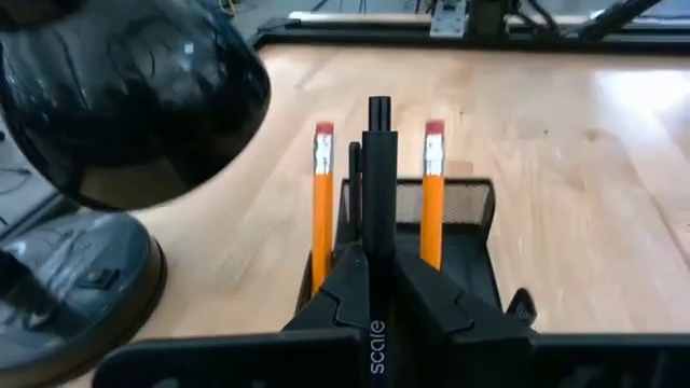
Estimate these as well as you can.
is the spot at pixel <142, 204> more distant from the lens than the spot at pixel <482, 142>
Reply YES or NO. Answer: NO
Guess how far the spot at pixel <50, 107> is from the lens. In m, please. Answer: 0.14 m
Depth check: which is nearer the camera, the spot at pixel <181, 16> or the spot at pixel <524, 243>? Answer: The spot at pixel <181, 16>
